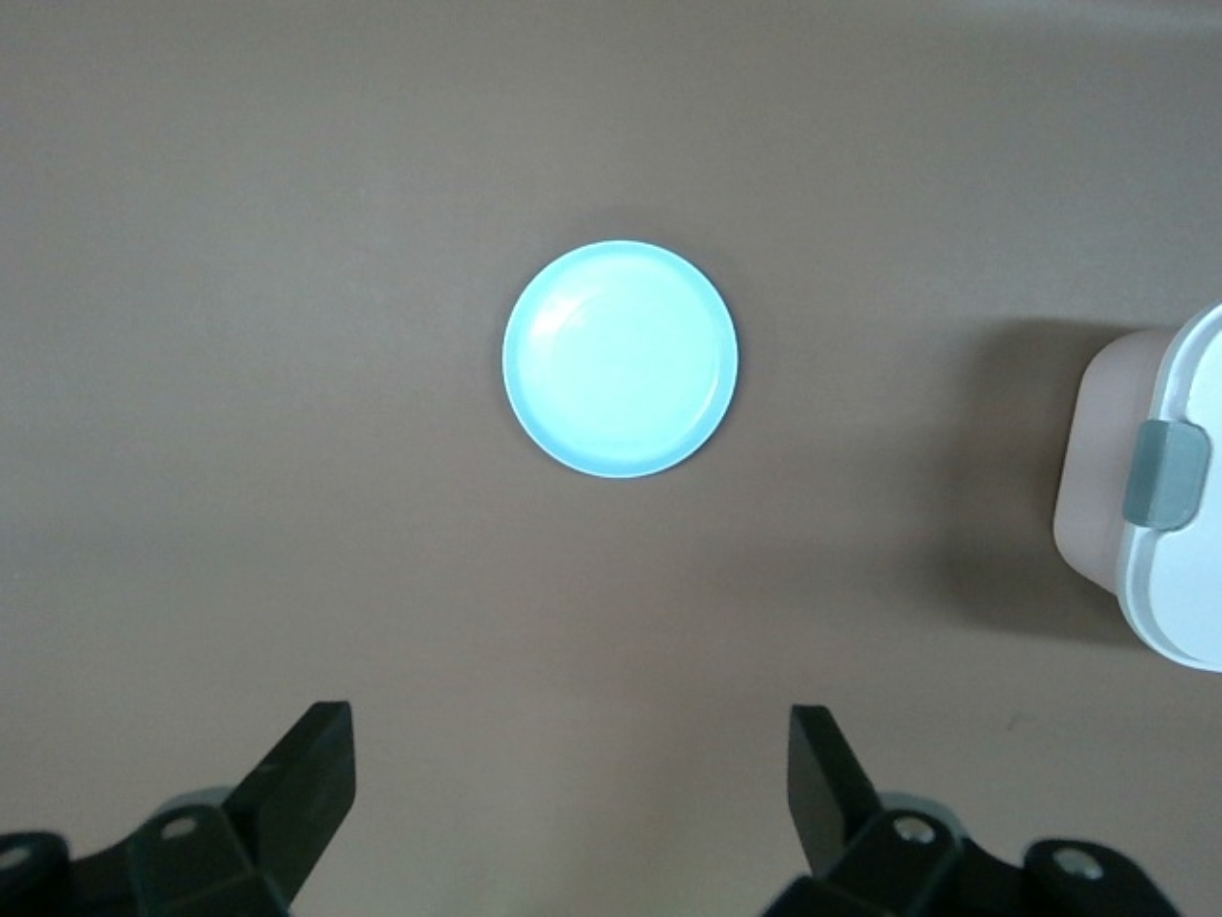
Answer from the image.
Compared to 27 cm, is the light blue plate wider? no
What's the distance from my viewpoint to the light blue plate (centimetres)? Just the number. 59.3
